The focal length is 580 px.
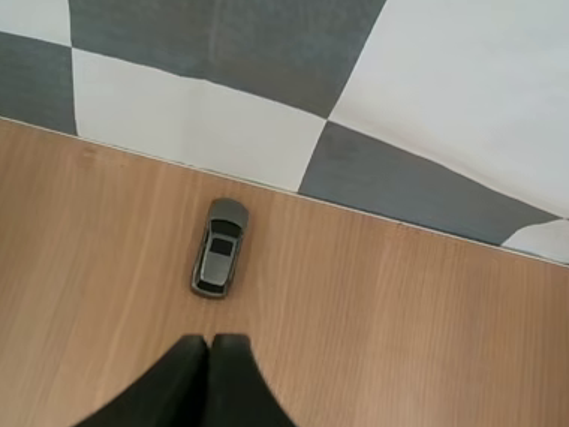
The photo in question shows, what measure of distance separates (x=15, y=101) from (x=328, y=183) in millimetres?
216

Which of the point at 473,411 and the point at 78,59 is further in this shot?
the point at 473,411

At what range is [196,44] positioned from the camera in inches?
12.33

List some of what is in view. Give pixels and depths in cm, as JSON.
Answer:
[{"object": "car", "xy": [219, 247], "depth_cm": 37.3}]

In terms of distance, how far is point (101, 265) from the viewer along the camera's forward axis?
1.240 ft

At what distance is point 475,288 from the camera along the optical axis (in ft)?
1.376

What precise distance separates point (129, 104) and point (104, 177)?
0.058m

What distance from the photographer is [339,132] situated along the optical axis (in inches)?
13.95

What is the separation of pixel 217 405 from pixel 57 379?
307 mm

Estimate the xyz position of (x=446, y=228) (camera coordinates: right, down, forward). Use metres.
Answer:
(0.118, 0.011, 0.423)

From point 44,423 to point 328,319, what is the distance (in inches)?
7.41

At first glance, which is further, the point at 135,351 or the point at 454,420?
the point at 454,420

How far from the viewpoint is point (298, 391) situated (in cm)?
37.9

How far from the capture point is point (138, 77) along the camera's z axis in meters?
0.347

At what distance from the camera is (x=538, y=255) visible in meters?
0.435

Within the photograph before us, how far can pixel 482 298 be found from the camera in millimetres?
418

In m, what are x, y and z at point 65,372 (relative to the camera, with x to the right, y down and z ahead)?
(-0.135, 0.098, 0.358)

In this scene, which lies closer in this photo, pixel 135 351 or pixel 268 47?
pixel 268 47
